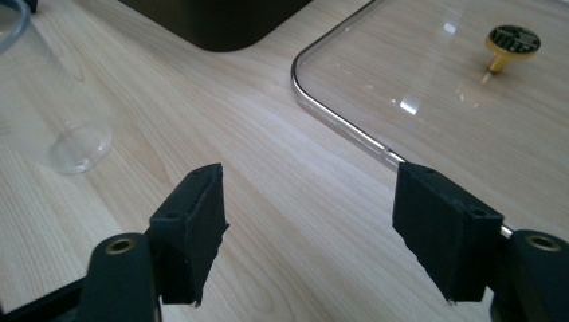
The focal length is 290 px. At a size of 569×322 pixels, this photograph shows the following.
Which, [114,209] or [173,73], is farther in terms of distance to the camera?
[173,73]

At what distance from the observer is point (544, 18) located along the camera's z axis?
260 mm

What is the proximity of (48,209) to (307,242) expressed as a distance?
172mm

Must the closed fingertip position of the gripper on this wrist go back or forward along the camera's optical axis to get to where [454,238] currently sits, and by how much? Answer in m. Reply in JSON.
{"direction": "back", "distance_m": 0.041}

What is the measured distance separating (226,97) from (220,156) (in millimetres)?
56

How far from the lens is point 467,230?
2.66 inches

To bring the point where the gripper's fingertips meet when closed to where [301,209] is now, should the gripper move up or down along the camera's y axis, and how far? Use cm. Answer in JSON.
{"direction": "down", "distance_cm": 2.4}

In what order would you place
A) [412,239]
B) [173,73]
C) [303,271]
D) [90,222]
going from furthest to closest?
[173,73], [90,222], [303,271], [412,239]

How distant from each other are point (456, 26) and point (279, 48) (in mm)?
161

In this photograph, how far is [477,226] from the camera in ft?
0.22

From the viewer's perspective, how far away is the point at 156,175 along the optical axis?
0.20 metres

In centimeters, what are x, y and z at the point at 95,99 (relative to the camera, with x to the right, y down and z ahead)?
(-15.7, -5.1, 24.2)

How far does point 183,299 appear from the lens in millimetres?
70

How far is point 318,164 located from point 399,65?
0.12 metres

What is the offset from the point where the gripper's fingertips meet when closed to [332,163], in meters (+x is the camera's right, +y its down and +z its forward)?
(0.024, -0.005, 0.084)

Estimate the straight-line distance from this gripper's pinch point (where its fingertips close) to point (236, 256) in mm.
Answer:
83

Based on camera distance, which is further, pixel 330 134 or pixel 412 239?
pixel 330 134

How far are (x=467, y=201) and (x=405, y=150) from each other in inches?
5.20

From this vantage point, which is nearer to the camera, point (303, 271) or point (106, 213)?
point (303, 271)

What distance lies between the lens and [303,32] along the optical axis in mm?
271

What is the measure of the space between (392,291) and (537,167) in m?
0.13

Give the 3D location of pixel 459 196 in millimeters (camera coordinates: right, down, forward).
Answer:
(45, 9, 75)

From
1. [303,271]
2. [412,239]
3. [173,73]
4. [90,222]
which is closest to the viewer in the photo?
[412,239]

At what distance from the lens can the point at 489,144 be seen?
0.20 meters

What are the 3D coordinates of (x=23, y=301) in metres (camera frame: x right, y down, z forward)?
(-0.146, 0.079, 0.163)

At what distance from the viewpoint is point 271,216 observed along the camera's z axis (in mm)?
180

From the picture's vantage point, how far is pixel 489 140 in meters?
0.20
